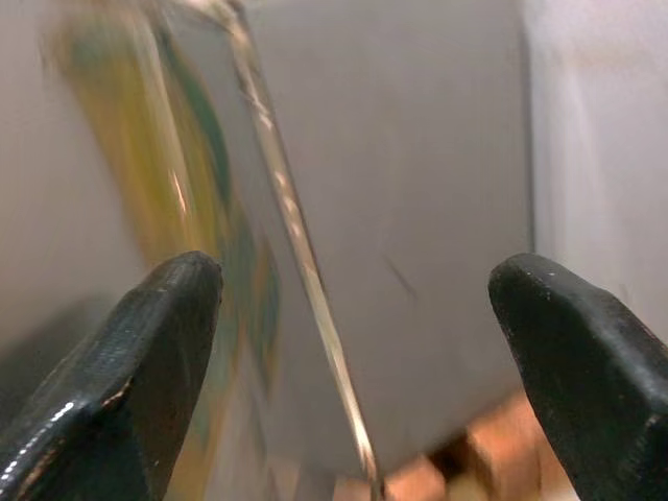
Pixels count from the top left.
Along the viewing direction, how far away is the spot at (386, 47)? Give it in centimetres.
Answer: The spot at (386, 47) sits about 50 centimetres away.
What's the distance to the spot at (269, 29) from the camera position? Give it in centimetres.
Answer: Roughly 44 centimetres from the viewpoint.
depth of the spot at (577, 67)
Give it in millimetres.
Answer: I'd estimate 580 millimetres.
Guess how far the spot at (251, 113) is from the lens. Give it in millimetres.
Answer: Approximately 457 millimetres.
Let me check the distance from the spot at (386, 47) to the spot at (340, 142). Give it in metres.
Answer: The distance is about 0.12 metres.
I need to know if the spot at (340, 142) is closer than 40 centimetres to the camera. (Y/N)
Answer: N
